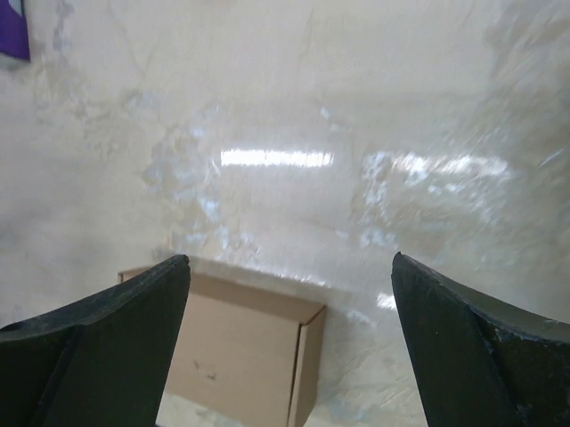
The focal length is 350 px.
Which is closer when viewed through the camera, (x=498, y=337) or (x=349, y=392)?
(x=498, y=337)

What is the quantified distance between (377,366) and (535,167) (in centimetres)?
18.4

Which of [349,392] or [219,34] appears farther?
[219,34]

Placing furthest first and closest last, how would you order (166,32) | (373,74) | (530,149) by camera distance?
(166,32), (373,74), (530,149)

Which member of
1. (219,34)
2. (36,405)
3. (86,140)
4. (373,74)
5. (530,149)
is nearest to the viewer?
(36,405)

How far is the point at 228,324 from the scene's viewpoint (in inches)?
10.65

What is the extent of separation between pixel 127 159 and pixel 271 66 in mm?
186

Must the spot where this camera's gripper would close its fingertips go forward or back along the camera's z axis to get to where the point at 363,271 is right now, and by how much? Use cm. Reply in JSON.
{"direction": "forward", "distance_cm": 12.8}

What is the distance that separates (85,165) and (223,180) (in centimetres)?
18.9

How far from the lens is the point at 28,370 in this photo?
0.193 ft

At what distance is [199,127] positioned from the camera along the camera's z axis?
33.4 cm

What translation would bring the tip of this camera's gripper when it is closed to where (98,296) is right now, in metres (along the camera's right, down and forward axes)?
(-0.052, 0.003, -0.054)

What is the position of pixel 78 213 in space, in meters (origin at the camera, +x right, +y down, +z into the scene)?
(-0.250, -0.007, 0.407)

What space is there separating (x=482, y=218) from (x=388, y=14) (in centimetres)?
16.6

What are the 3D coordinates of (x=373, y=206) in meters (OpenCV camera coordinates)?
(0.063, -0.009, 0.272)

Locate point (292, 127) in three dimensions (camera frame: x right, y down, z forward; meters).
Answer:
(0.000, -0.077, 0.296)

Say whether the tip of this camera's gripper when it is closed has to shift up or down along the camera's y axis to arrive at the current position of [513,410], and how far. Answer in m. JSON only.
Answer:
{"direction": "down", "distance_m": 0.020}

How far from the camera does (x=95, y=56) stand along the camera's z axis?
385mm

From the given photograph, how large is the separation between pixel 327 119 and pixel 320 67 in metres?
0.044

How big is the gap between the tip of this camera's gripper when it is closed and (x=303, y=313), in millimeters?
130

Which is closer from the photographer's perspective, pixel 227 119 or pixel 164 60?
pixel 227 119

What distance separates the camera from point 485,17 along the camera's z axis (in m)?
0.236

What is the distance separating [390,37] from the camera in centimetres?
26.1

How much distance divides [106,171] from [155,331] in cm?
33.1

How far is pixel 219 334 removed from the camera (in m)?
0.274

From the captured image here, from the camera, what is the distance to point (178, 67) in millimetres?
341

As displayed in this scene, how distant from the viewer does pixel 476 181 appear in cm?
24.3
